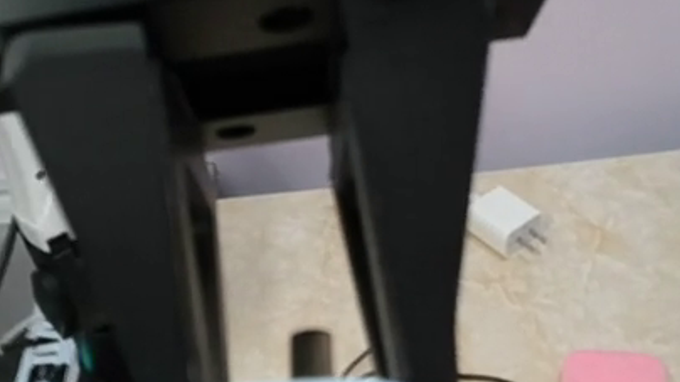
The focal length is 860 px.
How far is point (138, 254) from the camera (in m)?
0.108
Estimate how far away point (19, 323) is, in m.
0.622
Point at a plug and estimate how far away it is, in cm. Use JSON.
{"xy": [504, 221], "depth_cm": 62.0}
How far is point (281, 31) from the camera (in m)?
0.122
